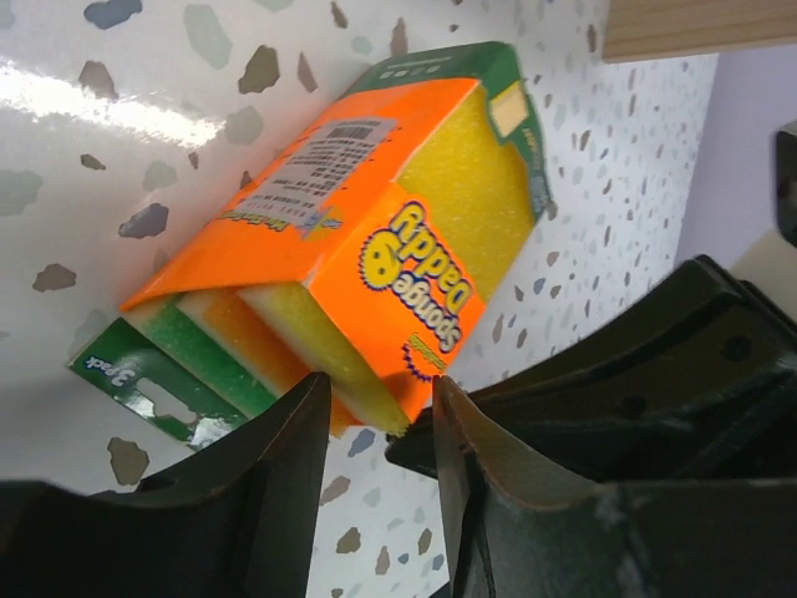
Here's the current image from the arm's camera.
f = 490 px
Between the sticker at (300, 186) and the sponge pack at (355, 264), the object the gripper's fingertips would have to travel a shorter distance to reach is the sponge pack.
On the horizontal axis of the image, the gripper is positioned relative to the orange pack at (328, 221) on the right.
